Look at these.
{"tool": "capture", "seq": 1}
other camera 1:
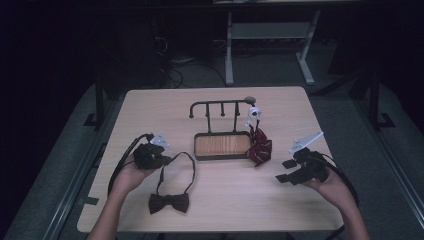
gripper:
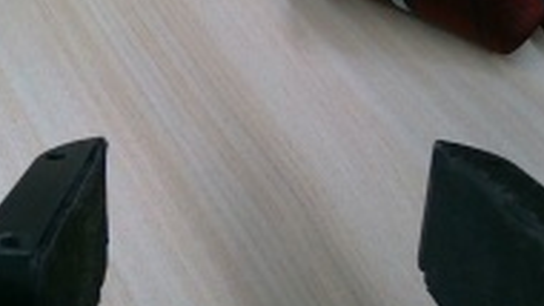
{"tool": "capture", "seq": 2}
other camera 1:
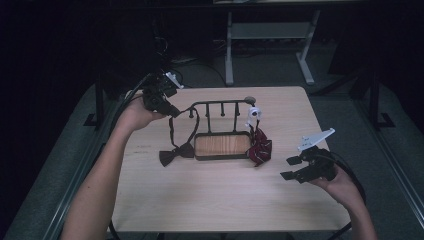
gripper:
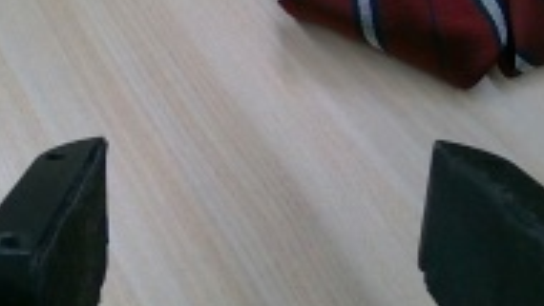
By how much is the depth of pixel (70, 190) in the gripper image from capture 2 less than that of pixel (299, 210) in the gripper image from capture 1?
8.5 centimeters

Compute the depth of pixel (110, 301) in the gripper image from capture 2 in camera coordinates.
18.3 centimeters

